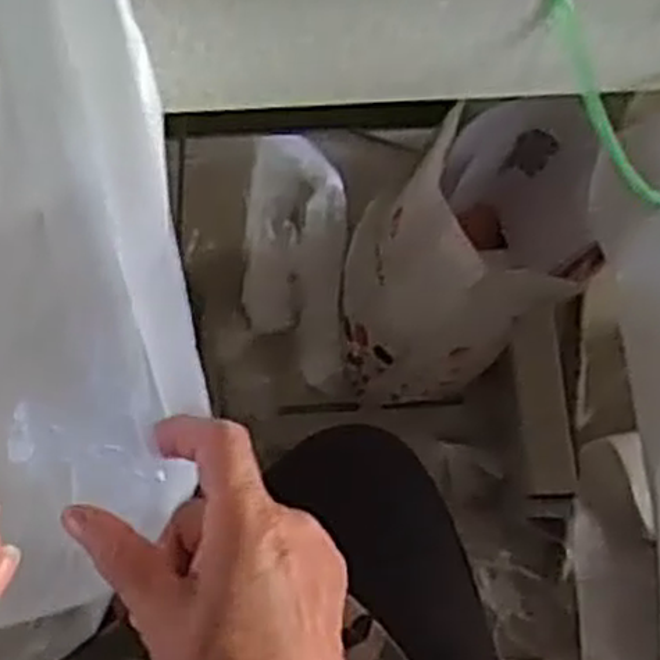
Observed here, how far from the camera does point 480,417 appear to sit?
104.4 cm

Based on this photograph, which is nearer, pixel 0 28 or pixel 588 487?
pixel 0 28

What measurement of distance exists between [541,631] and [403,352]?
30.4 centimetres

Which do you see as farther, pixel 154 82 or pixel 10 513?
pixel 10 513

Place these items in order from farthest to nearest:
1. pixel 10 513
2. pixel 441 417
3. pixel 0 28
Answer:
pixel 441 417, pixel 10 513, pixel 0 28

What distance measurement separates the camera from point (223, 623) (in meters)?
0.327

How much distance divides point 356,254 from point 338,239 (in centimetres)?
2.8

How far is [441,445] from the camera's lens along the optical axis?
1059 mm

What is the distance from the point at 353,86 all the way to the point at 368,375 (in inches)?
26.49

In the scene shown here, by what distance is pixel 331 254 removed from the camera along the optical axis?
1075 millimetres

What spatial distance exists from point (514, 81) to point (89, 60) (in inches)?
6.02

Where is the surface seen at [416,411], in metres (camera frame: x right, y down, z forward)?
(0.086, 0.087, 1.067)

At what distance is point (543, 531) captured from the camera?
3.336 ft

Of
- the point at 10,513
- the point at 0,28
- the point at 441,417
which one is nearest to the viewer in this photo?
the point at 0,28

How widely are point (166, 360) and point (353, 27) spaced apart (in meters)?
0.131

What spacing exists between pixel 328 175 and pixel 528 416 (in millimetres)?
326

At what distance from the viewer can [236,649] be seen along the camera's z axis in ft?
1.070

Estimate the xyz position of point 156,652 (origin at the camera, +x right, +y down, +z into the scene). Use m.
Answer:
(-0.059, 0.111, 0.336)

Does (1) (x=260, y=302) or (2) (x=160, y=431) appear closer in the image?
(2) (x=160, y=431)

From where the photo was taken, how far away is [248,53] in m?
0.373

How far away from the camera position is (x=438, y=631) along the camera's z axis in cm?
47.5

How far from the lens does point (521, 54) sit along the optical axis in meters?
0.390

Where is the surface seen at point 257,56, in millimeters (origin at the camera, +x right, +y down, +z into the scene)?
(-27, -93, 375)
